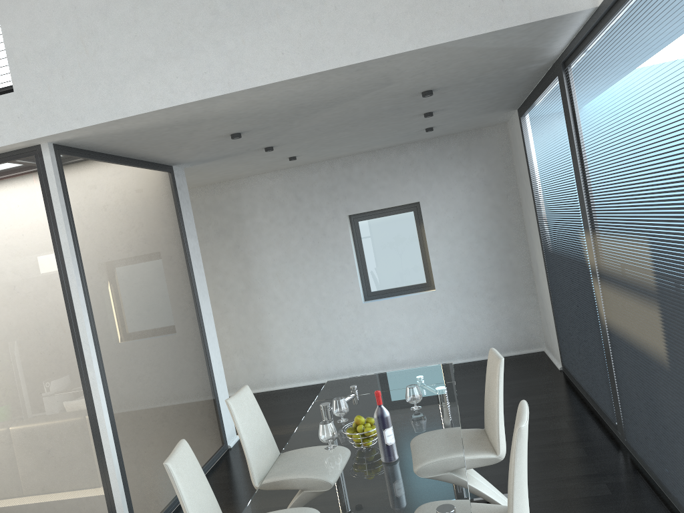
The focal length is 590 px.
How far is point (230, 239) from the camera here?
7.49 m

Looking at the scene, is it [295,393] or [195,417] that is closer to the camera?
[195,417]

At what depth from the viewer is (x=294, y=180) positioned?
7.30 m

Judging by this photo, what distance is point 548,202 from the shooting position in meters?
5.23

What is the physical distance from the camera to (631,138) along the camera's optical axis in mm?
2896

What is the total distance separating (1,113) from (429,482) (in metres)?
3.22

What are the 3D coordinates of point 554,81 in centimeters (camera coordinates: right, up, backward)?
(152, 125, -425)

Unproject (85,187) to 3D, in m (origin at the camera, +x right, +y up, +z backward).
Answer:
(-1.75, 0.47, -4.04)

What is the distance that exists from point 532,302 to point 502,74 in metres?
3.49

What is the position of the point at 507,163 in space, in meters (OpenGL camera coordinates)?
(1.93, 1.09, -6.90)

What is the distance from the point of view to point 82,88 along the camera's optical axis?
3491mm

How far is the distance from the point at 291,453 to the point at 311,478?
0.38 m

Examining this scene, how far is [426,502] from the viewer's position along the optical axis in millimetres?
2257

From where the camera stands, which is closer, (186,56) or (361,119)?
(186,56)

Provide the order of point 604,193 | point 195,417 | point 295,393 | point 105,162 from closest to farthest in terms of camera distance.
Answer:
point 604,193
point 105,162
point 195,417
point 295,393

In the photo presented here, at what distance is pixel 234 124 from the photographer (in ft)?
13.8

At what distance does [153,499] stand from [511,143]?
202 inches

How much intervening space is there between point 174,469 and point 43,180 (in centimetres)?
215

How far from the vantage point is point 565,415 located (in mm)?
4838

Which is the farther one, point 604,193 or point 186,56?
point 604,193

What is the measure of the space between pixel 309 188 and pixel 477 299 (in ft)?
8.01

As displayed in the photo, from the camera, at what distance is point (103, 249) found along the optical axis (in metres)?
4.13

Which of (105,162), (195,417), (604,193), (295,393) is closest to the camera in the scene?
(604,193)
